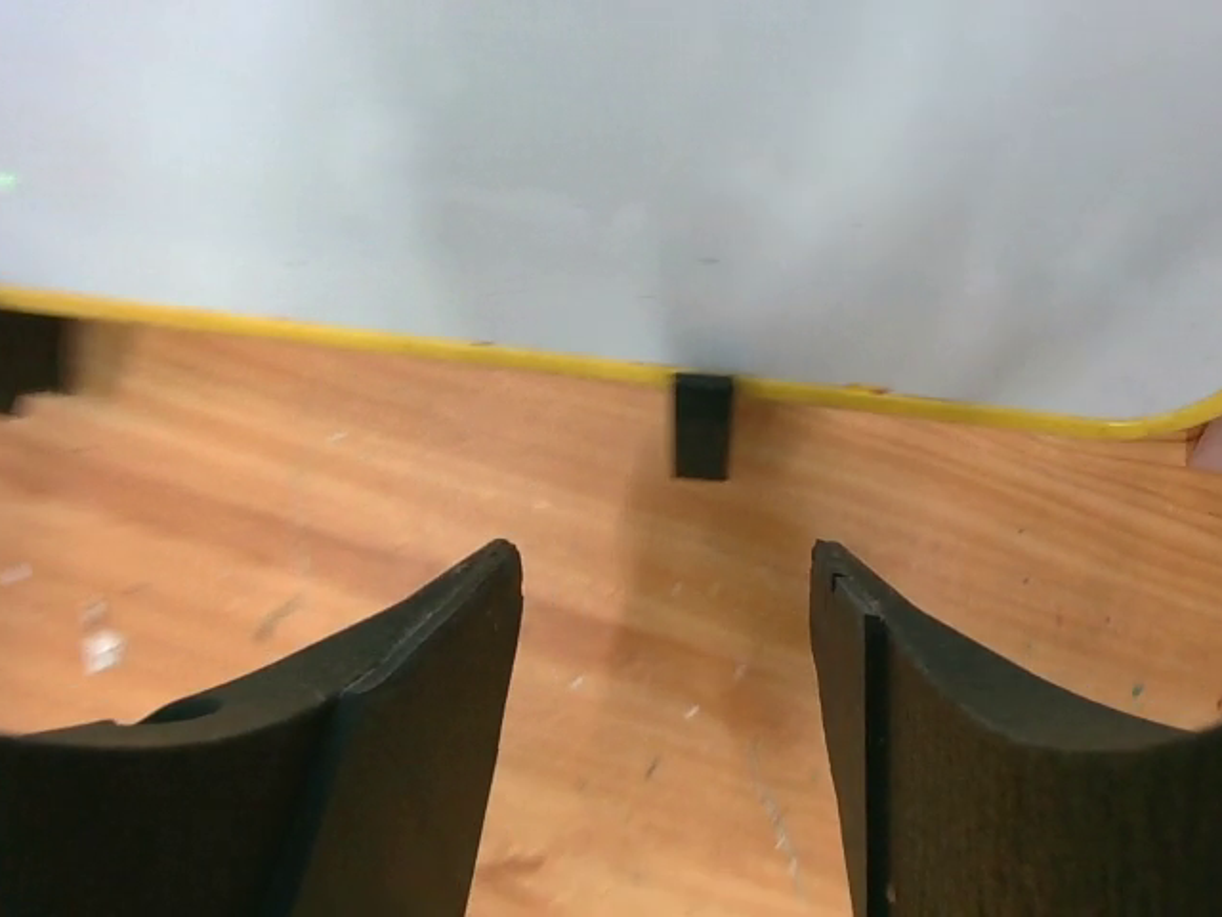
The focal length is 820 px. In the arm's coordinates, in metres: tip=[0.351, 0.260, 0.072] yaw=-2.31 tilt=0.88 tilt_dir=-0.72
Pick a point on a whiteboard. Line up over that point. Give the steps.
Whiteboard: at (999, 201)
Going straight down, the gripper lands at: (677, 536)
Gap right in the image ~ 0.053 m
Gap up in the image ~ 0.059 m
Image right, in the arm's axes = (cos(yaw), sin(yaw)) = (cos(-2.31), sin(-2.31)) = (-0.674, -0.739)
Image up, in the arm's axes = (-sin(yaw), cos(yaw)) = (0.739, -0.674)
Move = gap right * image right + gap up * image up = 0.053 * (-0.674, -0.739) + 0.059 * (0.739, -0.674) = (0.008, -0.079) m
Goal = tip + move = (0.351, 0.260) + (0.008, -0.079) = (0.359, 0.181) m
Distance to move = sqrt(0.008**2 + (-0.079)**2) = 0.079 m
Lined up to begin with (within 0.02 m)? 0.079 >= 0.02, so no
